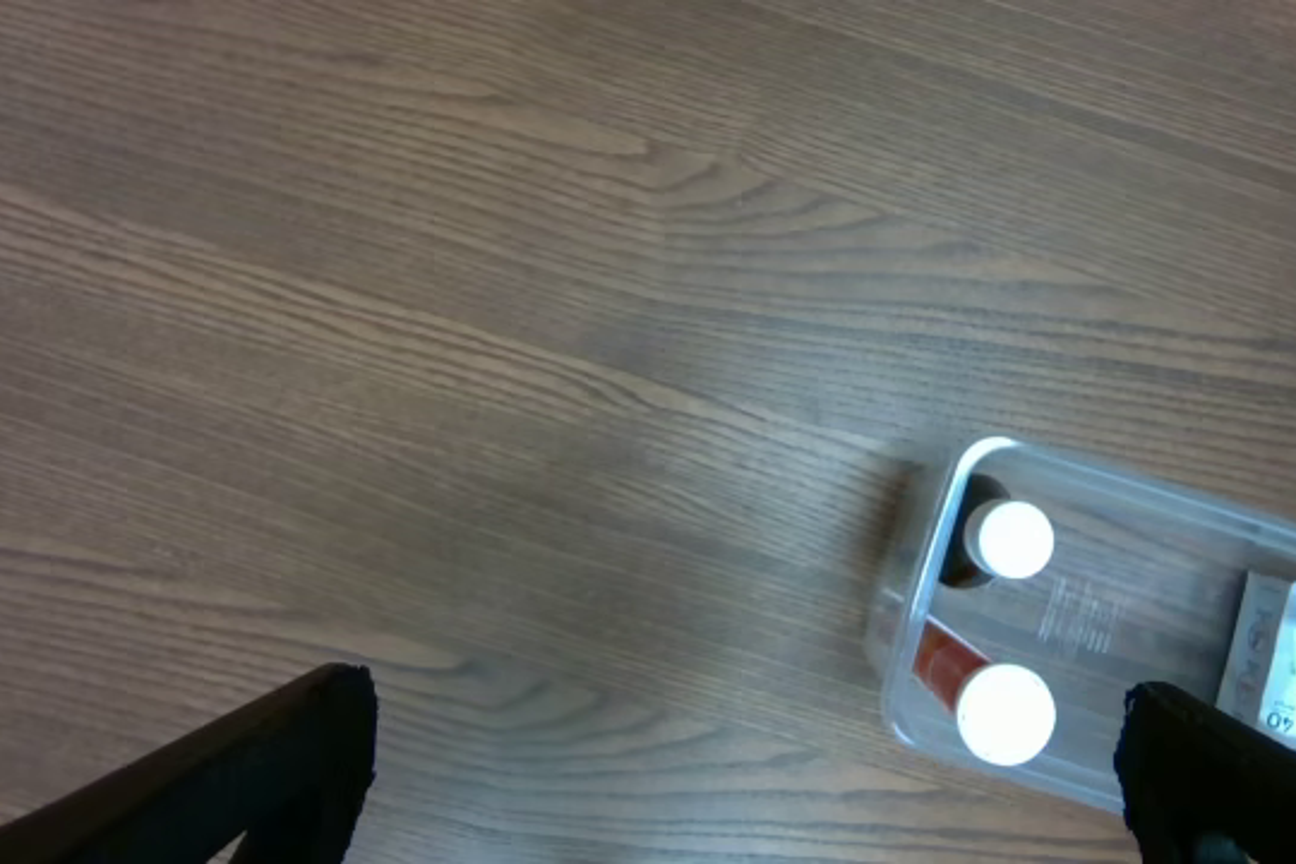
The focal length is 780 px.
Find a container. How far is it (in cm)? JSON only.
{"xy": [1117, 620], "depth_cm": 41.4}
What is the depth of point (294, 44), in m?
0.401
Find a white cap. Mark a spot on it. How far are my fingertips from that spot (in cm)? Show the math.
Where the fingertips would meet: pixel (736, 710), depth ≈ 9.5 cm
White cap: pixel (1006, 706), depth ≈ 26.6 cm
Ahead = object depth − fingertip depth = 26.6 − 9.5 = 17.1 cm
Right of the fingertips ≈ 9.1 cm
Down from the fingertips ≈ 6.0 cm
Straight-line distance = √(ahead² + right² + down²) = √(17.1² + 9.1² + 6.0²) = 20.3 cm
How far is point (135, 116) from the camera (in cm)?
39.5
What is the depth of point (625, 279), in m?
0.406
